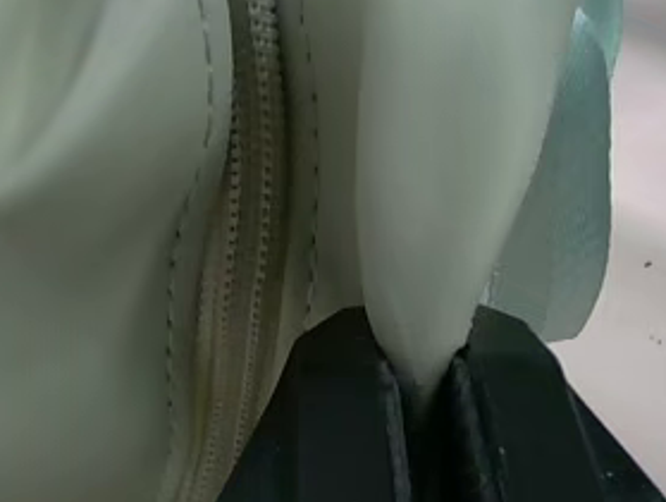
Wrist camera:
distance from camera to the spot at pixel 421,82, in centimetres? 7.9cm
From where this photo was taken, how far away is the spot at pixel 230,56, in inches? 3.6in
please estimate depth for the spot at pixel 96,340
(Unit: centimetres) 9.7cm
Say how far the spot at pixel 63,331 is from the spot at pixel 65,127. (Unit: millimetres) 21mm
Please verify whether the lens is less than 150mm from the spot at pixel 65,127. yes
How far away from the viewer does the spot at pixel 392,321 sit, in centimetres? 8.1cm
